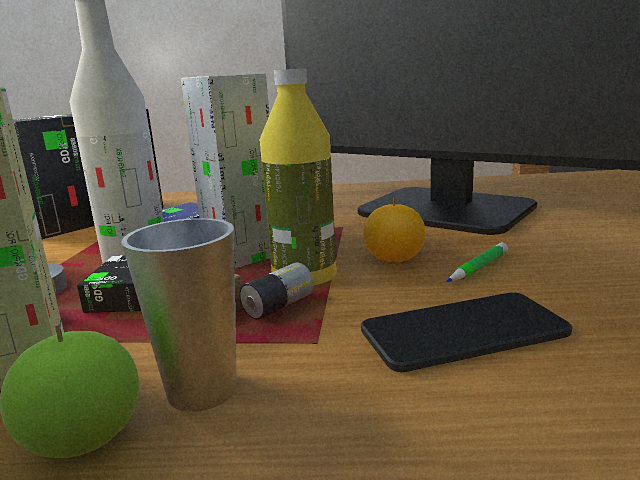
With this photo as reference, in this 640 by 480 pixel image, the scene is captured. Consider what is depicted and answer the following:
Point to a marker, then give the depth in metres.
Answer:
[478,262], 0.510 metres

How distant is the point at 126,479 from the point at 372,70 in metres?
0.630

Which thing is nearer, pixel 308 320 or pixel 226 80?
pixel 308 320

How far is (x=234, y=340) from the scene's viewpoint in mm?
329

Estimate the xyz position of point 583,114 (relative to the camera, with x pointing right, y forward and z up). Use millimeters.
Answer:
(308, 591, 147)

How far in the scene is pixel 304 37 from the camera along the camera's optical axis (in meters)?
0.798

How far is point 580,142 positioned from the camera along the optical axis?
60.1 centimetres

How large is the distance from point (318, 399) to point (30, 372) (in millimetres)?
167

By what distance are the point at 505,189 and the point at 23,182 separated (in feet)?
2.336

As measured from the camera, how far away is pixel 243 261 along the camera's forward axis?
56.1 centimetres

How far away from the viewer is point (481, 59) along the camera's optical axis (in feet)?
2.110

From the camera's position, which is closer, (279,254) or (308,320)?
(308,320)

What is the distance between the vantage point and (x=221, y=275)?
0.984 ft

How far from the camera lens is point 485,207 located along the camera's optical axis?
70.4cm

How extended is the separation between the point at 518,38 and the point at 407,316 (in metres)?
0.402

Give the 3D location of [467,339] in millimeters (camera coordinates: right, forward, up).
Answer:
(109, 372, -73)

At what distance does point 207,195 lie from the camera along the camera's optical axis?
1.842ft

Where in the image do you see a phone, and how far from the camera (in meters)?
(461,331), 0.384 meters

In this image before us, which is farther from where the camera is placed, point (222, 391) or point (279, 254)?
point (279, 254)
